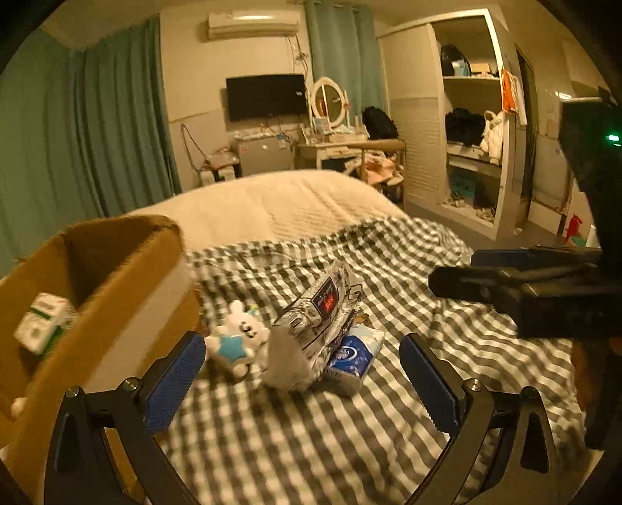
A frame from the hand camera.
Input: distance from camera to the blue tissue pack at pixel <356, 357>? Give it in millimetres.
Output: It's 194mm away.
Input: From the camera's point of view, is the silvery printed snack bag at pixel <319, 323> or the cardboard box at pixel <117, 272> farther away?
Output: The silvery printed snack bag sits farther back.
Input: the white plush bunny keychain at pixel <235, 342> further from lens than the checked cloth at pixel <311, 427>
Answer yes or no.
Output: yes
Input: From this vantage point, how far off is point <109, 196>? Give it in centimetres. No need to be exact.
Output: Close to 163cm.
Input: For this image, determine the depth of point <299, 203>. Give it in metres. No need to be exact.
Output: Roughly 0.45m.
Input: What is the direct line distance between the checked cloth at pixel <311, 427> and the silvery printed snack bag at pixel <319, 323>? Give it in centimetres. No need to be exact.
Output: Just about 9cm.
